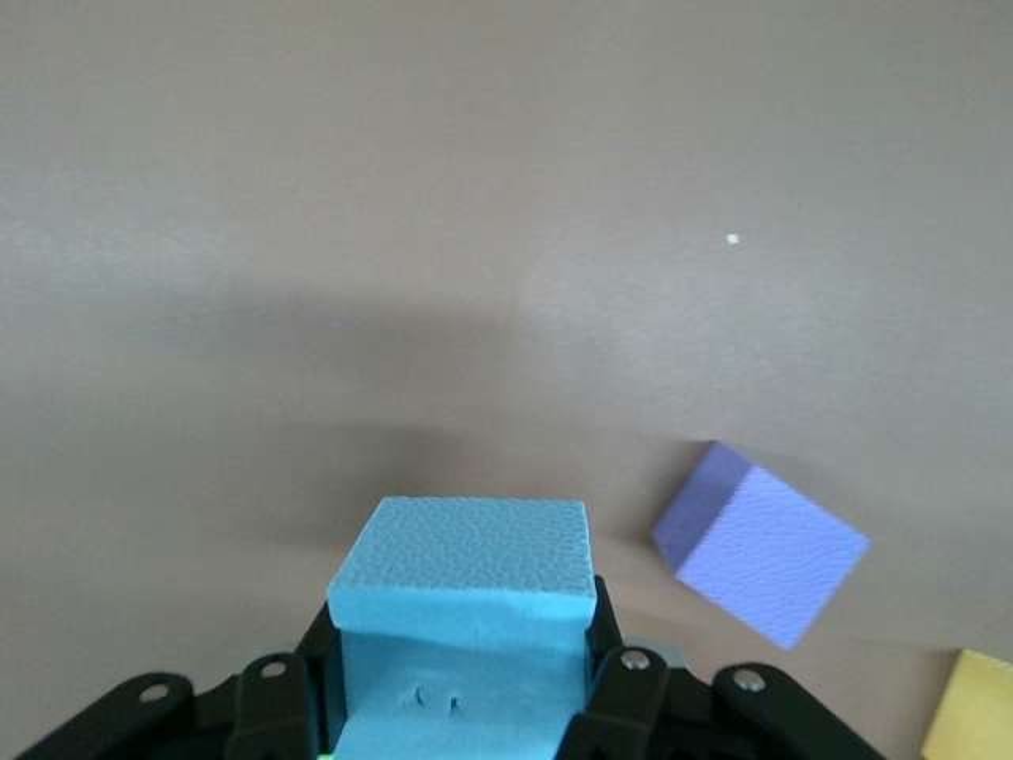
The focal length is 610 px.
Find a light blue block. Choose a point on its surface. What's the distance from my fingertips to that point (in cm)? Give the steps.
Where the fingertips would meet: at (469, 605), depth ≈ 16.4 cm
Light blue block: at (462, 600), depth ≈ 13.1 cm
Ahead = object depth − fingertip depth = 13.1 − 16.4 = -3.3 cm
Right of the fingertips ≈ 0.1 cm
Down from the fingertips ≈ -1.3 cm
Straight-line distance = √(ahead² + right² + down²) = √((-3.3)² + 0.1² + (-1.3)²) = 3.5 cm
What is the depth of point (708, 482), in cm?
29.7
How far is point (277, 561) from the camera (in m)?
0.333
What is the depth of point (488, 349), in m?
0.318
